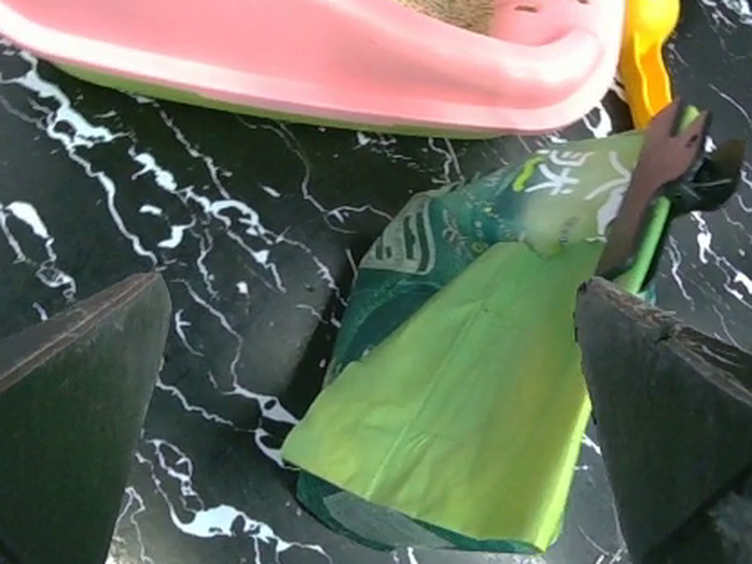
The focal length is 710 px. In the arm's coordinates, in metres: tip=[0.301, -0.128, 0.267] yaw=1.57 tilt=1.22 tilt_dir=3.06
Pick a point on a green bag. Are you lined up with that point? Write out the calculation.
Green bag: pixel (438, 438)
Where the gripper would land if lowered straight down: (266, 389)
Error right in the image ≈ 0.042 m
Error up in the image ≈ -0.028 m
Image right, in the arm's axes = (cos(yaw), sin(yaw)) = (cos(1.57), sin(1.57)) = (0.001, 1.000)
Image up, in the arm's axes = (-sin(yaw), cos(yaw)) = (-1.000, 0.001)
Move = error right × image right + error up × image up = 0.042 × (0.001, 1.000) + (-0.028) × (-1.000, 0.001) = (0.028, 0.042) m
New position = tip + move = (0.301, -0.128) + (0.028, 0.042) = (0.329, -0.086) m
Distance to move = √(0.028² + 0.042²) = 0.050 m
Lined up (within 0.02 m)? 0.050 ≥ 0.02, so no
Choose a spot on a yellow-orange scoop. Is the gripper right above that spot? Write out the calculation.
Yellow-orange scoop: pixel (651, 2)
Where the gripper would land if lowered straight down: (266, 389)
Error right in the image ≈ 0.240 m
Error up in the image ≈ 0.258 m
Image right, in the arm's axes = (cos(yaw), sin(yaw)) = (cos(1.57), sin(1.57)) = (0.001, 1.000)
Image up, in the arm's axes = (-sin(yaw), cos(yaw)) = (-1.000, 0.001)
Move = error right × image right + error up × image up = 0.240 × (0.001, 1.000) + 0.258 × (-1.000, 0.001) = (-0.258, 0.240) m
New position = tip + move = (0.301, -0.128) + (-0.258, 0.240) = (0.043, 0.112) m
Distance to move = √((-0.258)² + 0.240²) = 0.352 m
Lined up (within 0.02 m)? 0.352 ≥ 0.02, so no
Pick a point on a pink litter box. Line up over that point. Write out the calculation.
Pink litter box: pixel (205, 22)
Where the gripper would land if lowered straight down: (266, 389)
Error right in the image ≈ -0.047 m
Error up in the image ≈ 0.149 m
Image right, in the arm's axes = (cos(yaw), sin(yaw)) = (cos(1.57), sin(1.57)) = (0.001, 1.000)
Image up, in the arm's axes = (-sin(yaw), cos(yaw)) = (-1.000, 0.001)
Move = error right × image right + error up × image up = -0.047 × (0.001, 1.000) + 0.149 × (-1.000, 0.001) = (-0.149, -0.047) m
New position = tip + move = (0.301, -0.128) + (-0.149, -0.047) = (0.152, -0.175) m
Distance to move = √((-0.149)² + (-0.047)²) = 0.156 m
Lined up to begin with (within 0.02 m)? 0.156 ≥ 0.02, so no
